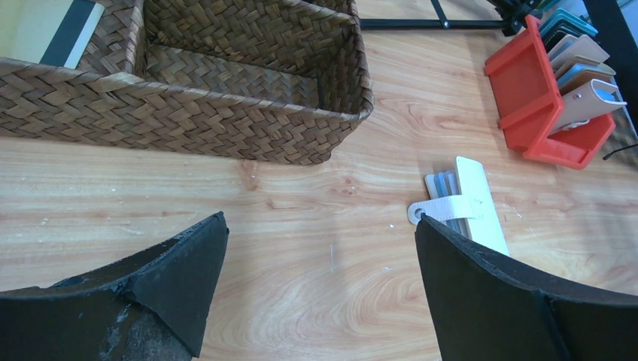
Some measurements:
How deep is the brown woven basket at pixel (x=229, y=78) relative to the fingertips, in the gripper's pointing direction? About 16 cm.
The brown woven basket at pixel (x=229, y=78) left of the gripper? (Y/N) Y.
